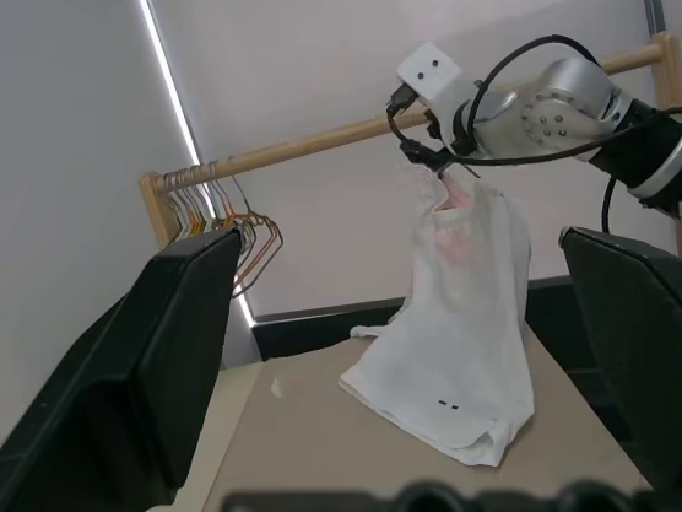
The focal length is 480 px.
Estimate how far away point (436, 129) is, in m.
0.468
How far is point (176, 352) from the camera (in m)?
0.069
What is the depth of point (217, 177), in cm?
74.4
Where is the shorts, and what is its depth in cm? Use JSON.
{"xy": [460, 317], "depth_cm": 60.3}
